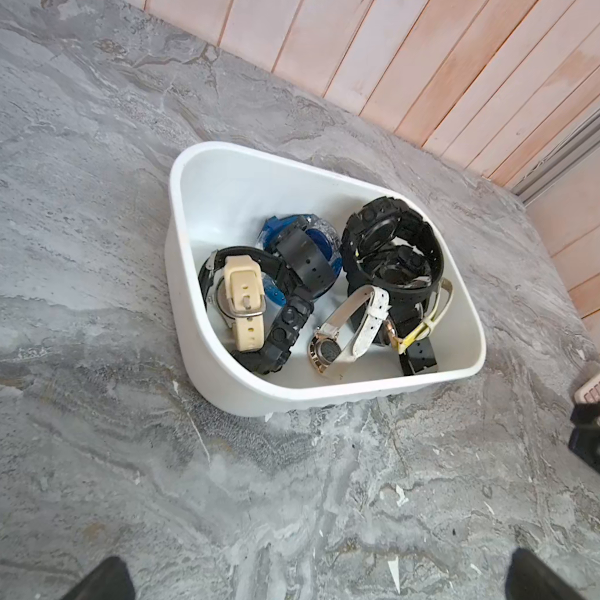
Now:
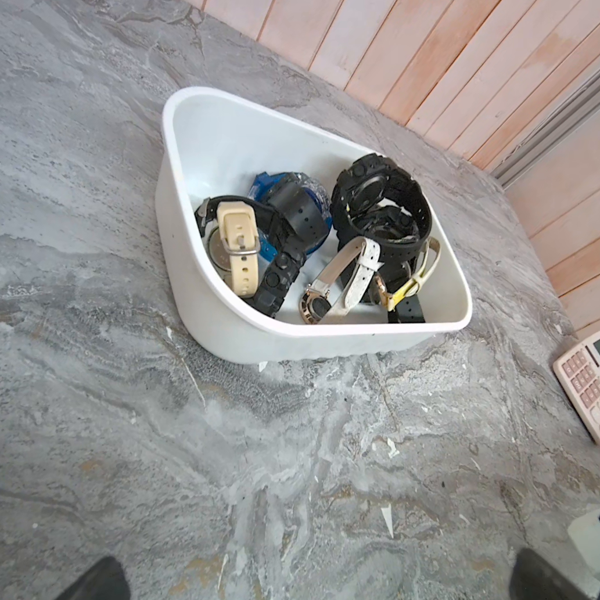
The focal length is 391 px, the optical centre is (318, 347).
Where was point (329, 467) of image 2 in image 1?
[334, 520]
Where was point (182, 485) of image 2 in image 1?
[184, 547]
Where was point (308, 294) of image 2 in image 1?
[317, 336]
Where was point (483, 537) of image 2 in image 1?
[495, 588]
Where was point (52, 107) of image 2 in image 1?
[67, 161]
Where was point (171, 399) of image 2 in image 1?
[175, 457]
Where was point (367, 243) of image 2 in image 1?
[375, 292]
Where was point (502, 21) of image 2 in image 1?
[523, 41]
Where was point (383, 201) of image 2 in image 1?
[394, 240]
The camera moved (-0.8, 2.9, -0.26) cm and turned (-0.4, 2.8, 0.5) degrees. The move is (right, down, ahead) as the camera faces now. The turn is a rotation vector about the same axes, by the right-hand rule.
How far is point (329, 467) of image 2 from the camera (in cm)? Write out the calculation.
In image 1: (334, 520)
Lens distortion: small, but non-square pixels can throw off triangulation
Depth by eye ≈ 25.5 cm
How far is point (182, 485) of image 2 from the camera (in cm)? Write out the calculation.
In image 1: (184, 547)
Lens distortion: small, but non-square pixels can throw off triangulation
Depth by eye ≈ 19.9 cm
